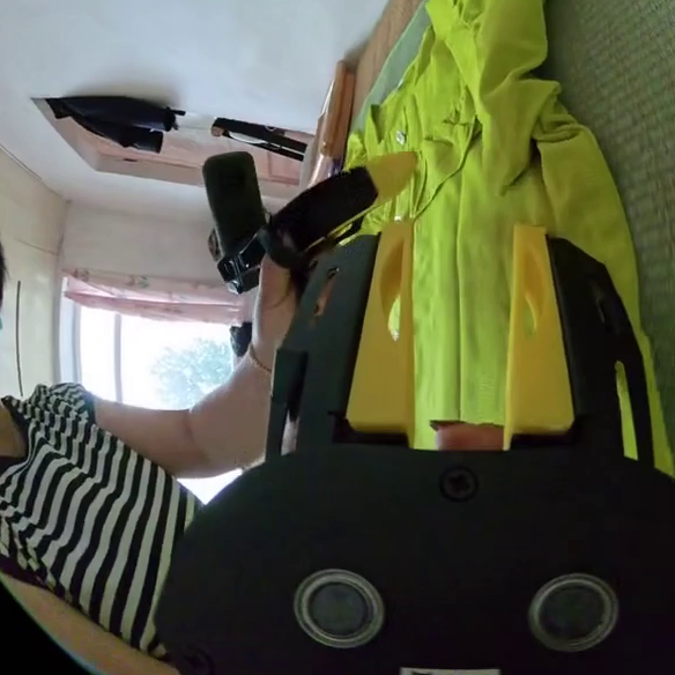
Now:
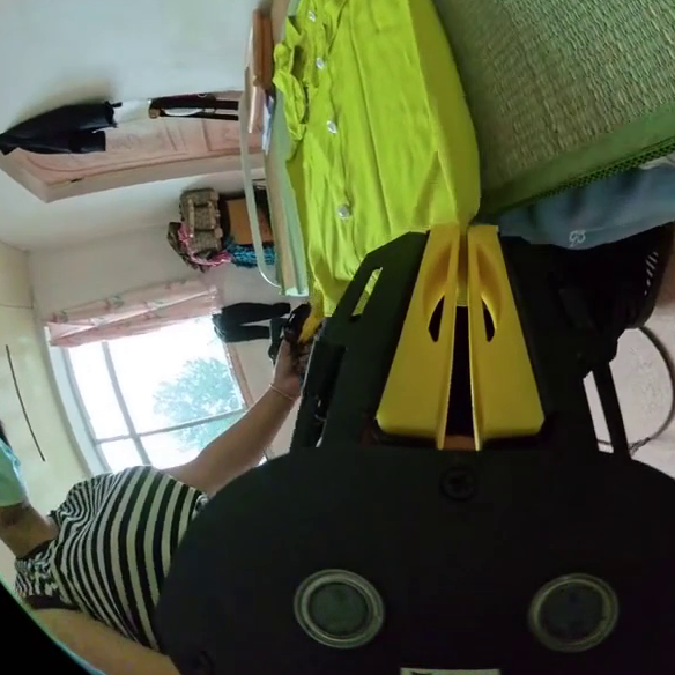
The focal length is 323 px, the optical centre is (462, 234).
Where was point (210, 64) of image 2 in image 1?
[284, 100]
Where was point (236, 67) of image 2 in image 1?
[311, 111]
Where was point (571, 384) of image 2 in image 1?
on the gripper
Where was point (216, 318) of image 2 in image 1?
[234, 330]
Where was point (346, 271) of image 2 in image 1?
hidden
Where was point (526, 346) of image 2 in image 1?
on the gripper
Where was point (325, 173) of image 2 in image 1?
hidden
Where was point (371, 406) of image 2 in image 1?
on the gripper
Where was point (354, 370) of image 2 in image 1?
on the gripper
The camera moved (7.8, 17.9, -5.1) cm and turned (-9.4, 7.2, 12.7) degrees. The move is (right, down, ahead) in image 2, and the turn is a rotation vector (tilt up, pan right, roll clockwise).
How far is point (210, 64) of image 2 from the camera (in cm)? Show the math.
Match in image 1: (284, 100)
Lens distortion: too large to triangulate
Estimated depth ≈ 93.5 cm
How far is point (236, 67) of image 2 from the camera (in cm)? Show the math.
Match in image 1: (311, 111)
Lens distortion: too large to triangulate
Estimated depth ≈ 102.2 cm
